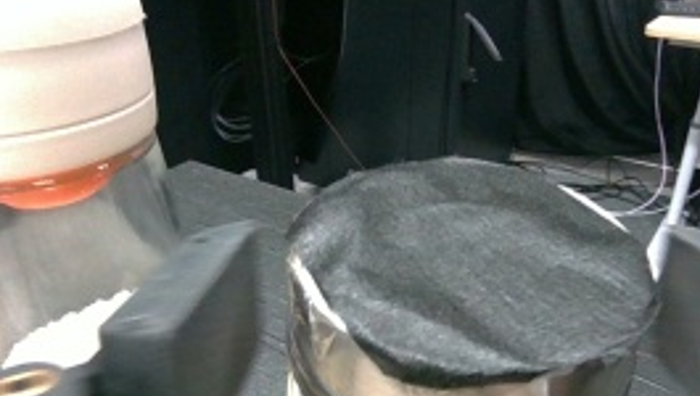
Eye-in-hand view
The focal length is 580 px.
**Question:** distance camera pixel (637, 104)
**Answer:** 6.5ft.

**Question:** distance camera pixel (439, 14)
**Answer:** 5.0ft.

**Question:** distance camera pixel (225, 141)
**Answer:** 5.5ft.

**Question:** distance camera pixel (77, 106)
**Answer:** 0.4ft.

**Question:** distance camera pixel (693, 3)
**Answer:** 4.8ft.

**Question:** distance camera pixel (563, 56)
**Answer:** 6.8ft.

